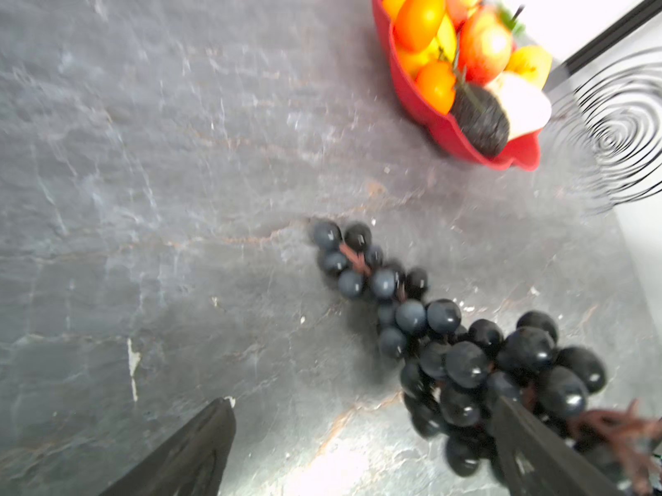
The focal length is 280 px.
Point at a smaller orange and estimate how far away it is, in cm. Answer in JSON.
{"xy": [435, 81], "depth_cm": 22.9}
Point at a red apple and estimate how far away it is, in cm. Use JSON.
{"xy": [487, 40], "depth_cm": 25.2}
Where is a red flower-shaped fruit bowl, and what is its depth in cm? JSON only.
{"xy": [423, 112], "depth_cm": 24.3}
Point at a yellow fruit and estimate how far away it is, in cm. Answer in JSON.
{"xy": [413, 60], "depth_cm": 23.4}
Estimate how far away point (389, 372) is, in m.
0.194
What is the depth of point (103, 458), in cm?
11.3
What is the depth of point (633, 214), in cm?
61.0
